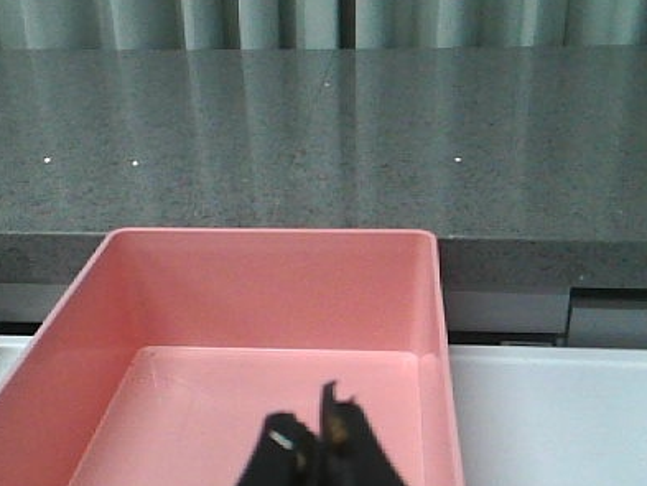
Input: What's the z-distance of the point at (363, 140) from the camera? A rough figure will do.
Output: Maybe 80 centimetres.
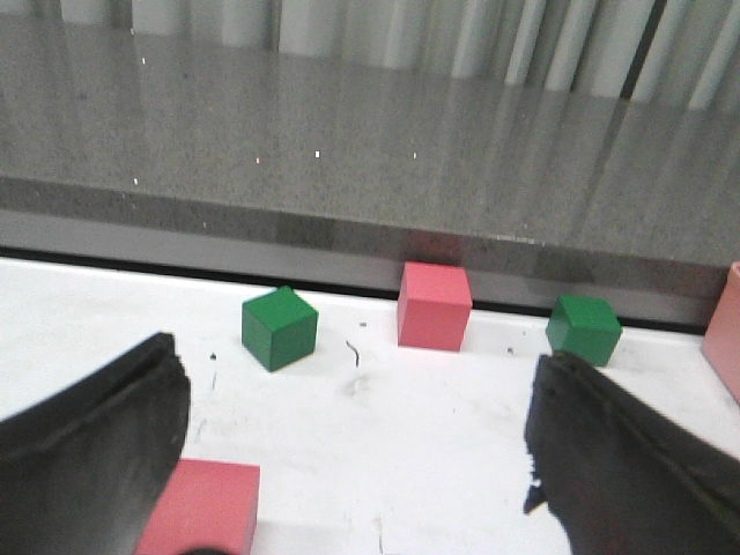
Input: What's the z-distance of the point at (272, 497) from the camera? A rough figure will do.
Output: Maybe 39 centimetres.
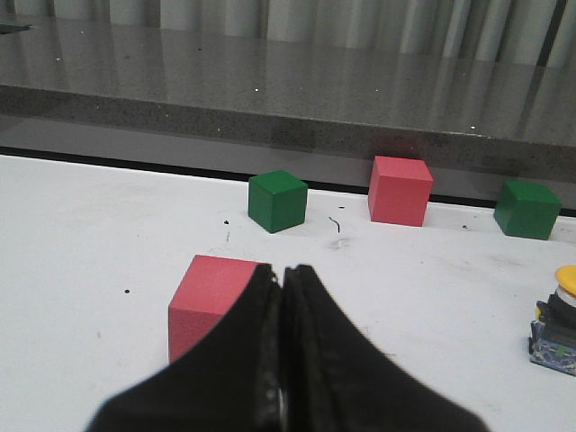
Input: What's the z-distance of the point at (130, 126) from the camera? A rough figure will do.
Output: Maybe 58 centimetres.
